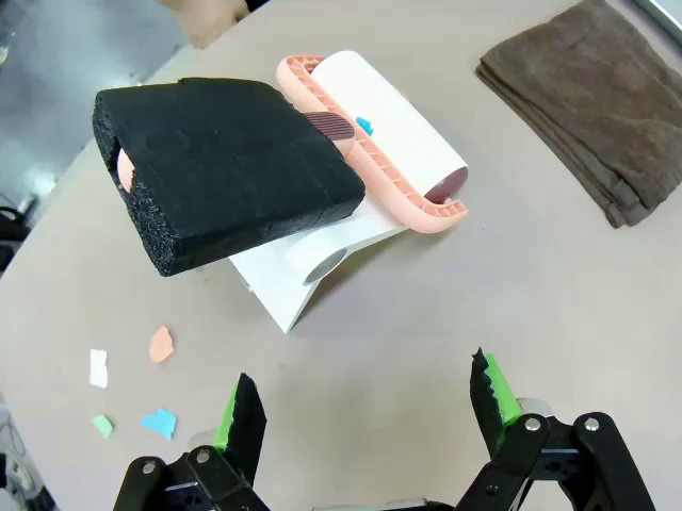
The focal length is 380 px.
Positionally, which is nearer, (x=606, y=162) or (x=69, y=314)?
(x=606, y=162)

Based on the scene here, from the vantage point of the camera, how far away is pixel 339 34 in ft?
0.873

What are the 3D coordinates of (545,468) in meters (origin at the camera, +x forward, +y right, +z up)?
(0.084, 0.052, -0.052)

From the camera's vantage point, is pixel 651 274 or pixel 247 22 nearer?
pixel 651 274

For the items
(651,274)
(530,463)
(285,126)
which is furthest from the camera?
(651,274)

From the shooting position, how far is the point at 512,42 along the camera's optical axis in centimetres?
23.8

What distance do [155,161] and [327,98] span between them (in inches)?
4.53

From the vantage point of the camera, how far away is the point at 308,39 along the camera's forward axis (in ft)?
0.884

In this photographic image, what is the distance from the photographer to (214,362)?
252 mm

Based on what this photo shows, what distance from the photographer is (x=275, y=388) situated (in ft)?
0.801

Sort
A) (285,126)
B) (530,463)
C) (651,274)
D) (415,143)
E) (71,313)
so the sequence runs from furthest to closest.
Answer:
(71,313)
(651,274)
(415,143)
(285,126)
(530,463)

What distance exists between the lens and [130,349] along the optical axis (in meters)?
0.263

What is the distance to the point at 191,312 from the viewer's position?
0.258 meters

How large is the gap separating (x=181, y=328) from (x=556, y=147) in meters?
0.296

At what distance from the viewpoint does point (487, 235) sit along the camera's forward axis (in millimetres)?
235

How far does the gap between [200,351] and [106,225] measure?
141 millimetres

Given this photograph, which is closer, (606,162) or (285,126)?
(285,126)

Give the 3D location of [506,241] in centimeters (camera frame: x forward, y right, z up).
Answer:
(23.3, 10.2, 2.2)

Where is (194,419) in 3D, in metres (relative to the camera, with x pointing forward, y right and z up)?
(0.250, -0.111, -0.105)

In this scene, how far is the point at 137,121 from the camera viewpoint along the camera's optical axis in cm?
10.9

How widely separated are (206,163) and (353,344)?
15.7 cm

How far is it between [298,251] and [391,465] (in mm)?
160

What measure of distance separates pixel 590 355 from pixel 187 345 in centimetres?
27.9
